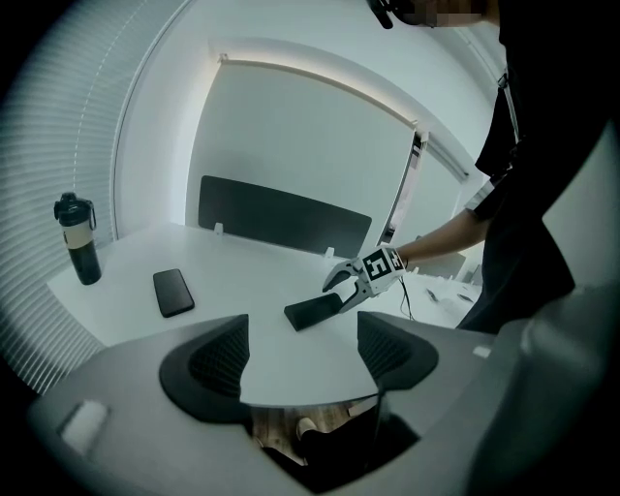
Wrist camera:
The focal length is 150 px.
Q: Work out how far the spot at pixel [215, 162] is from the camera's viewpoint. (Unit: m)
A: Estimated at 0.619 metres.
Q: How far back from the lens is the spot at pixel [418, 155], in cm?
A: Depth: 94.2 centimetres.
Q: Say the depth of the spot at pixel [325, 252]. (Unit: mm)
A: Looks like 731 millimetres.
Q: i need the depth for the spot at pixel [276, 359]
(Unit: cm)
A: 21.3 centimetres or so.
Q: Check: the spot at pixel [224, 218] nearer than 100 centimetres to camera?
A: Yes
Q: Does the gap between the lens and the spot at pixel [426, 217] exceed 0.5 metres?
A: Yes
